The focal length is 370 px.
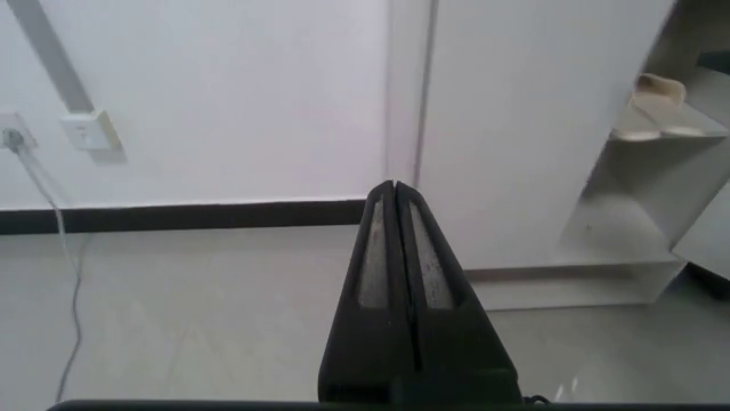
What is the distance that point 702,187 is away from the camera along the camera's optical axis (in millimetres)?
524

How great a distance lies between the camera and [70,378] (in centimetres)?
56.1

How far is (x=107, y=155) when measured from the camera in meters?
0.66

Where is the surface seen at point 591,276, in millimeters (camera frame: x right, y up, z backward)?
(426, -124, -682)

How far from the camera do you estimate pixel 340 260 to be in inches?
28.35

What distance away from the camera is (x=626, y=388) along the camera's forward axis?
56.4cm

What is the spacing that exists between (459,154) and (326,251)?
386 millimetres

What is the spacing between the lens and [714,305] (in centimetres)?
67.6

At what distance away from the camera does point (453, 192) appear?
0.46m

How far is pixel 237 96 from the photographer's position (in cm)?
60.9

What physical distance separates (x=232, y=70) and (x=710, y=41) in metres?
0.70

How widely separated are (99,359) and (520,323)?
69.3 centimetres

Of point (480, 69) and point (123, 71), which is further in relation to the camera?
point (123, 71)

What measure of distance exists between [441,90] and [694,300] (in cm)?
68.4

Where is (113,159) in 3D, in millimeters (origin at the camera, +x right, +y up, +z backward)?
(-444, 91, -661)

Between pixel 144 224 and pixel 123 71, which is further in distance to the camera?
pixel 144 224

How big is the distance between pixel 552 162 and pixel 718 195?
0.860ft

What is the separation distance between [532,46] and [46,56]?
65.9 centimetres

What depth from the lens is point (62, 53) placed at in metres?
0.55

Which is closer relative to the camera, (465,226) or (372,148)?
(465,226)

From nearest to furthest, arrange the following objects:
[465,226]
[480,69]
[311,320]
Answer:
[480,69] → [465,226] → [311,320]

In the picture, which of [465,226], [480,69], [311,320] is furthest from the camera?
[311,320]

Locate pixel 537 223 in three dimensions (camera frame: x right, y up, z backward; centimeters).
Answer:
(24.4, -1.8, -51.3)
